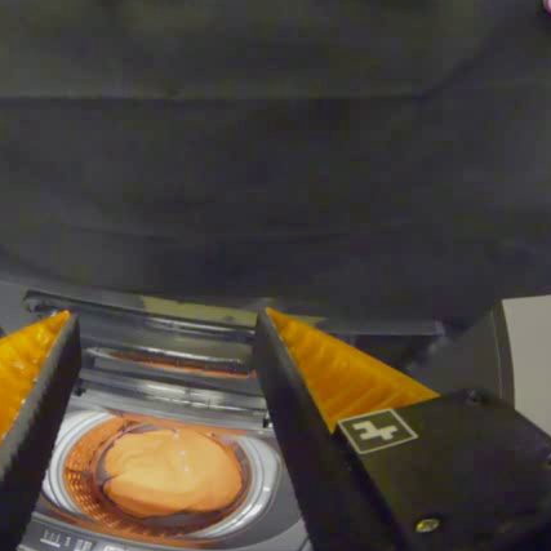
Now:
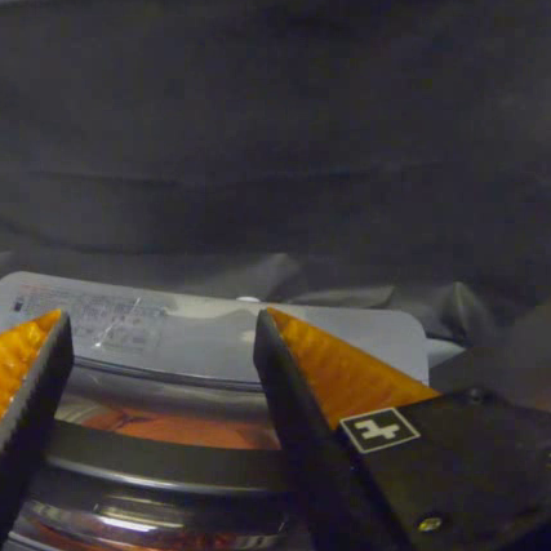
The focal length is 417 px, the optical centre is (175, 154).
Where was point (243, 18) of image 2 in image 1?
[235, 115]
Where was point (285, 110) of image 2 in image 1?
[263, 174]
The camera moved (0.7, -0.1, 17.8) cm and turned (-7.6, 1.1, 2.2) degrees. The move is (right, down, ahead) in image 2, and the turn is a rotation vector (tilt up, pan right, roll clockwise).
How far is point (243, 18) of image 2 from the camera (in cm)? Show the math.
Match in image 1: (235, 115)
Lens distortion: too large to triangulate
Depth by eye ≈ 29.6 cm
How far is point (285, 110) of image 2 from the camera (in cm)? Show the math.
Match in image 1: (263, 174)
Lens distortion: too large to triangulate
Depth by eye ≈ 34.8 cm
